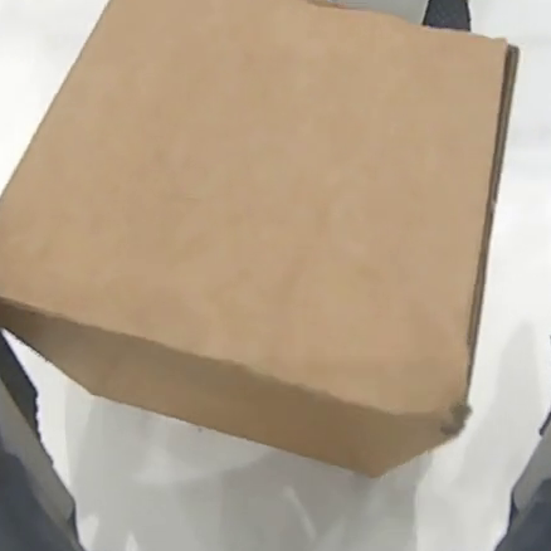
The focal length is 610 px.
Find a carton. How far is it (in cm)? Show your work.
Pixel: (263, 220)
Endpoints: (24, 156), (485, 269)
Apparent size = √((485 - 24)² + (269 - 156)²) = 475 px
Actual size ≈ 8.3 cm
Depth = focal length · actual size / apparent size = 610 · 8.3 / 475 = 10.7 cm
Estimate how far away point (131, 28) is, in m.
0.123
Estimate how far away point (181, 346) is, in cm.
9.1
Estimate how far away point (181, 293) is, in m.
0.096
